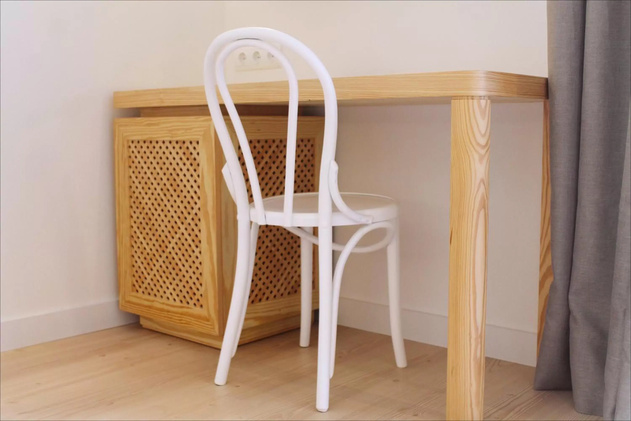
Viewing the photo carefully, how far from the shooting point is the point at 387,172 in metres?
2.26

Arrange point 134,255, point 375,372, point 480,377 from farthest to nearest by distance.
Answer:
point 134,255 > point 375,372 > point 480,377

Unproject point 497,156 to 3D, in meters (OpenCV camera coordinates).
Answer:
(0.52, -0.15, 1.99)

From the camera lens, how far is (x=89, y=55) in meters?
2.31

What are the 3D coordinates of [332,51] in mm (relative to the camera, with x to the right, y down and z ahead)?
(58, -535, 2365)

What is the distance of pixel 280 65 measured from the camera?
8.32 ft

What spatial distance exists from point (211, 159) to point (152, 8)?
0.75m

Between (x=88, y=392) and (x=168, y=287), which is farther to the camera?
(x=168, y=287)

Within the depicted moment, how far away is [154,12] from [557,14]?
1431mm

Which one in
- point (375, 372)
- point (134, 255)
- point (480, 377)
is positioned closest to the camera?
point (480, 377)

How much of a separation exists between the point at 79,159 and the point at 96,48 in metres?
0.37

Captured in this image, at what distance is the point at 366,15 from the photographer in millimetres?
2258

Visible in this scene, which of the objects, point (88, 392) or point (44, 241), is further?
point (44, 241)

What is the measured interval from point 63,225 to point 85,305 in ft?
0.92

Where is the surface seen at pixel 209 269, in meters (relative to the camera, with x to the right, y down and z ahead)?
(-0.31, 0.18, 2.09)

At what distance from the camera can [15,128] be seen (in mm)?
2137

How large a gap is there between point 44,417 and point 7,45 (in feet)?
3.67

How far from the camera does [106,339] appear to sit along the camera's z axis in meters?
2.27

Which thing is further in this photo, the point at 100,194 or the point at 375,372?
the point at 100,194

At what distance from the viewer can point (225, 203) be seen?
81.9 inches

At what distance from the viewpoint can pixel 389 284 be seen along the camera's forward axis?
1899 millimetres

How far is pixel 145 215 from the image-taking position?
2.28 metres

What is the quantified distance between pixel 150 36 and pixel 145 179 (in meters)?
0.55
